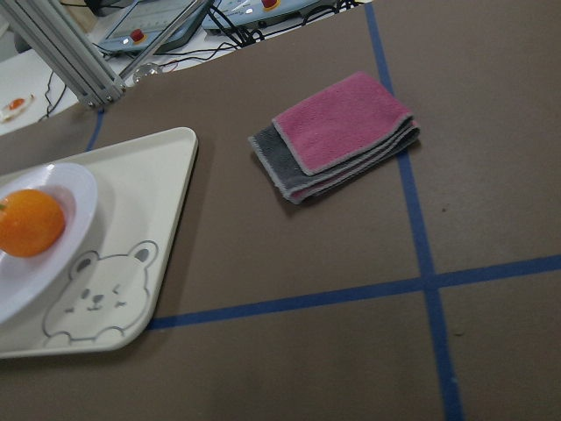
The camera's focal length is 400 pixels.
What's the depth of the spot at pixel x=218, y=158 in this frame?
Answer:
43.0 cm
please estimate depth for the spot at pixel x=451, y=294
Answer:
26.8 cm
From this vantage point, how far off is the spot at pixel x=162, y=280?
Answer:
35.3 cm
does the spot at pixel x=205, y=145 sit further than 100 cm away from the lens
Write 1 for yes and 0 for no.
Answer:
0
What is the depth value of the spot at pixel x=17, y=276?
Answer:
40.8 cm
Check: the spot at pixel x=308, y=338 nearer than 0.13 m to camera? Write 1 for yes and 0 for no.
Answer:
0
